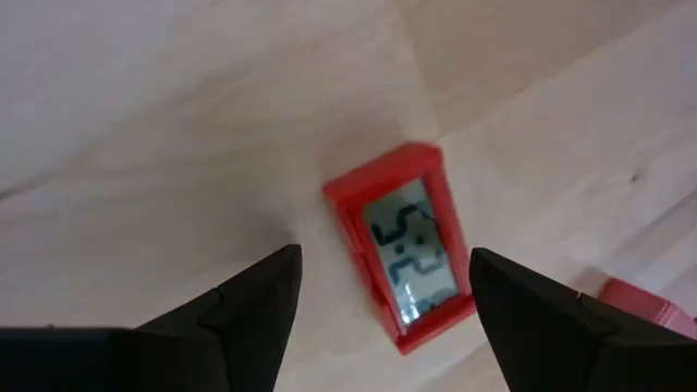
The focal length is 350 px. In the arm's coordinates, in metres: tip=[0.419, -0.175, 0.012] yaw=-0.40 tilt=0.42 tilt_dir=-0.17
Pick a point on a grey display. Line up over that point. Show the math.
Grey display: pixel (406, 261)
Where the gripper would land: (382, 259)
Gap right in the picture ~ 0.008 m
Gap up in the picture ~ -0.002 m
Picture right, in the arm's axes = (cos(yaw), sin(yaw)) = (cos(-0.40), sin(-0.40)) = (0.921, -0.389)
Picture up, in the arm's axes = (-sin(yaw), cos(yaw)) = (0.389, 0.921)
Move = gap right * picture right + gap up * picture up = 0.008 * (0.921, -0.389) + (-0.002) * (0.389, 0.921) = (0.007, -0.005) m
New position = tip + move = (0.419, -0.175) + (0.007, -0.005) = (0.426, -0.180) m
Length of the move = sqrt(0.007**2 + (-0.005)**2) = 0.009 m
Lined up to begin with (within 0.02 m)? 0.009 < 0.02, so yes
